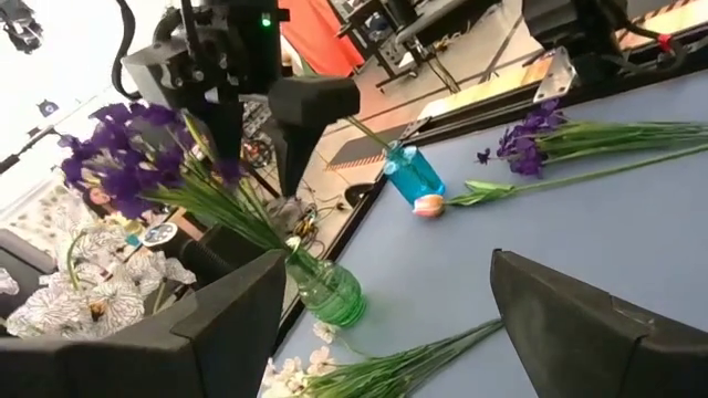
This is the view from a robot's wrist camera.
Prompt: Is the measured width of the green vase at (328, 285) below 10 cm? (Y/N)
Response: Y

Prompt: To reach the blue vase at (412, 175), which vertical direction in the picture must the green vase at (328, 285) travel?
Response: up

